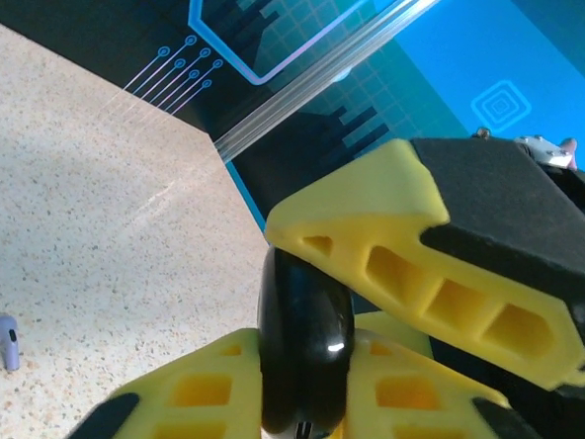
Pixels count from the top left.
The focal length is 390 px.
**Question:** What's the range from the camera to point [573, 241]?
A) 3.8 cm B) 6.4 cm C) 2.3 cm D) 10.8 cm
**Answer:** B

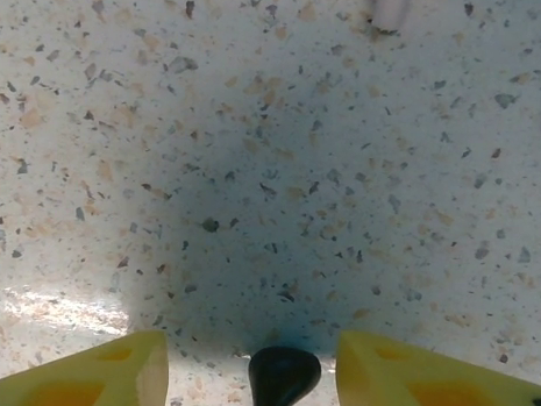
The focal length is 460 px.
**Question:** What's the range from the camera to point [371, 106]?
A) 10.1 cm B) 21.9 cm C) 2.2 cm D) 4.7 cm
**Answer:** A

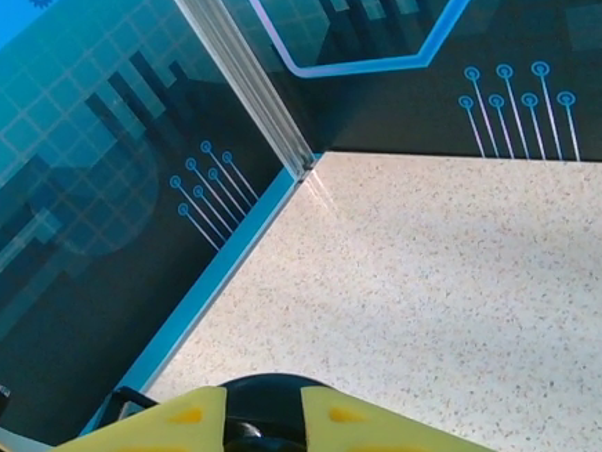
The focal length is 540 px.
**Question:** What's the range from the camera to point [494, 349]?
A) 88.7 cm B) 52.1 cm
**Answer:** B

